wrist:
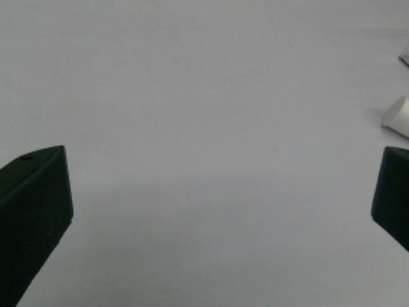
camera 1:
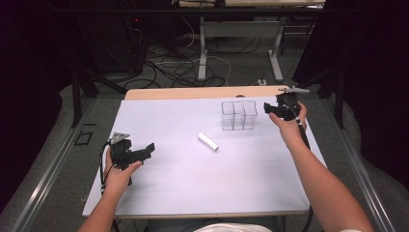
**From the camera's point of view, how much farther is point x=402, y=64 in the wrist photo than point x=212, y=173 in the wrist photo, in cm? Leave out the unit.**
13.6

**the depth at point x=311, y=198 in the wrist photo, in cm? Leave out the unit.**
19.7

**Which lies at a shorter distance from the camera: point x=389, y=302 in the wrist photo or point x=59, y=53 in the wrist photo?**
point x=389, y=302 in the wrist photo

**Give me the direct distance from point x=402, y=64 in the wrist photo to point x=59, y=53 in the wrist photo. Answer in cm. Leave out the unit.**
33.0

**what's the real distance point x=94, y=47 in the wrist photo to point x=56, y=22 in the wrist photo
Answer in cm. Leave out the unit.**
4.1

